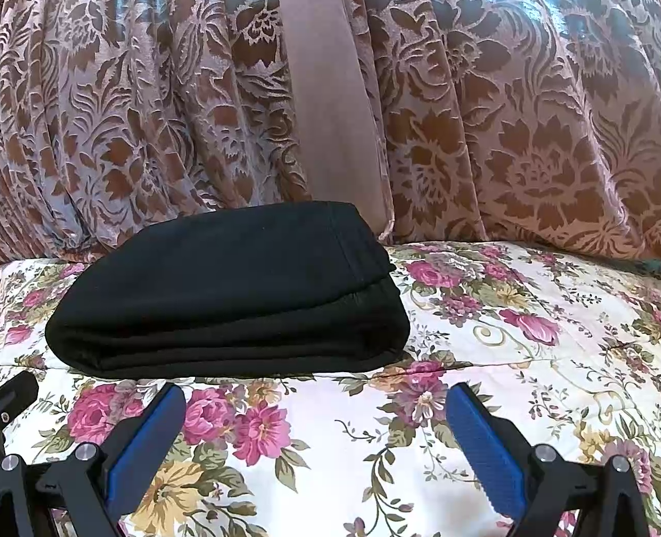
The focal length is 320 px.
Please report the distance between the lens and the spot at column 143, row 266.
0.244 m
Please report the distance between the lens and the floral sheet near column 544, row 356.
0.215 m
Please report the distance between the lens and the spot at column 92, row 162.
0.370 m
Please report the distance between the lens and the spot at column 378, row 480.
0.132 m
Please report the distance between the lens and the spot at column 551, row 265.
0.377 m
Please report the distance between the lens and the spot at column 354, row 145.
0.376 m
